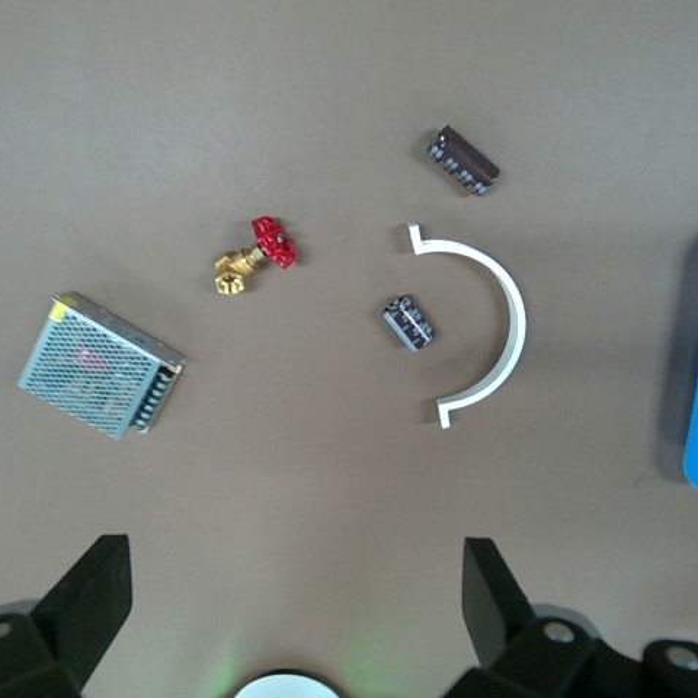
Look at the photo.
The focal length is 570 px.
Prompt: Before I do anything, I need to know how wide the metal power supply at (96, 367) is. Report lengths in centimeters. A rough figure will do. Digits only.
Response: 13

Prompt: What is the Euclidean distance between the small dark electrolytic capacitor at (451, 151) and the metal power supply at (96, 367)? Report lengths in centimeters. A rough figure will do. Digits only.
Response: 38

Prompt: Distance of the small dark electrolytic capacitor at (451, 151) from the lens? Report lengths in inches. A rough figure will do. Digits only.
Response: 19

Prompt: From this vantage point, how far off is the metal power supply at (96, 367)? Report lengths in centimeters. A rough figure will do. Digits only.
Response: 54

